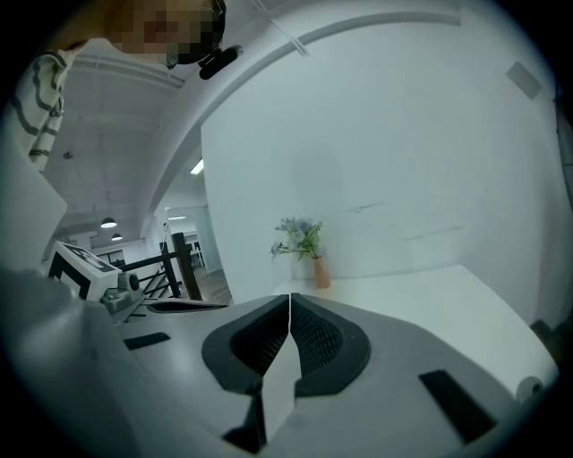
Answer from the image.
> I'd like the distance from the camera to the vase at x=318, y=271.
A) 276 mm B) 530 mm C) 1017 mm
B)
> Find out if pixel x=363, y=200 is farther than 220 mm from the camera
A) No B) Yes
B)
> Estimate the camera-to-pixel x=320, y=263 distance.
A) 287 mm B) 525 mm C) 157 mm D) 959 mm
B)
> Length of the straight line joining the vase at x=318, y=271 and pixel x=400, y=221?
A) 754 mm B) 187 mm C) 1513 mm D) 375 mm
D)
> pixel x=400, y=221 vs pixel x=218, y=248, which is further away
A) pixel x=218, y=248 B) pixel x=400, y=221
A)
